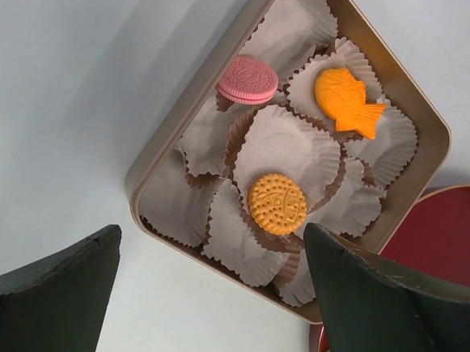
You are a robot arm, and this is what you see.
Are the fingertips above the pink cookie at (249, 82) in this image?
no

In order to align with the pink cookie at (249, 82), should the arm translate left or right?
right

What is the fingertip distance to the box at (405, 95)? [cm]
about 19.0 centimeters

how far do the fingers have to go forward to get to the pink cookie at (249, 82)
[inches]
about 4.2 inches

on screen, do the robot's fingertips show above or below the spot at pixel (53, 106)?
below

